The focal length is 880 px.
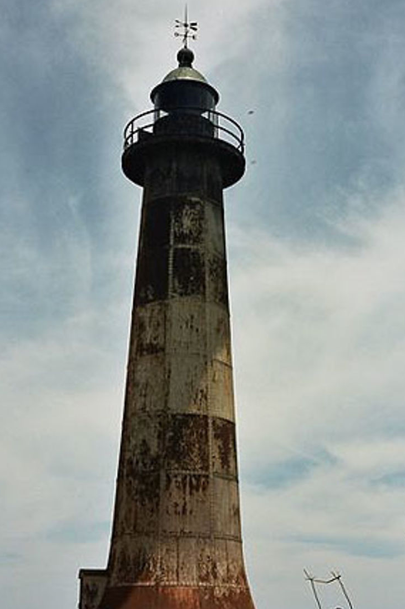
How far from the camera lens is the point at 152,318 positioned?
23.3 meters

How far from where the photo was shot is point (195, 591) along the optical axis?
20.7 m

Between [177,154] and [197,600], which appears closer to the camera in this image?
[197,600]

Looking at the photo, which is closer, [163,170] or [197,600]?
[197,600]

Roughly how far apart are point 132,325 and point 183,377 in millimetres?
2340

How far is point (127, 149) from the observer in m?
25.4

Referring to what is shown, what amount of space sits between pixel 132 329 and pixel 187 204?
3.70m

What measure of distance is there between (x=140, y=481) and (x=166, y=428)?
146 centimetres

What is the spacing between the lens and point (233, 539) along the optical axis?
22.1 meters

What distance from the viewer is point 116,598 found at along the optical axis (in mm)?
20945

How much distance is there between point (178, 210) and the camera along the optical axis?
949 inches

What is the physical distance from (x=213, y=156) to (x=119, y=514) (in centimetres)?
1014

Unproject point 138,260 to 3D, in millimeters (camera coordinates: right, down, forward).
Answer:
(-1751, -1200, 24515)

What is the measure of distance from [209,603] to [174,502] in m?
2.50

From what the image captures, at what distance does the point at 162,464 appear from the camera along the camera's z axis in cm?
2169

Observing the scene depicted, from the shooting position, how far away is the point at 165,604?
802 inches

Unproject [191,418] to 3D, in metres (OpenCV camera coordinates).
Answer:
(-0.29, 2.85, 22.19)

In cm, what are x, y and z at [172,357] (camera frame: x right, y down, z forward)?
(-78, 135, 2273)

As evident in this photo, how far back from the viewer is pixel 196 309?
23239mm

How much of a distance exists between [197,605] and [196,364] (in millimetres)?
5915
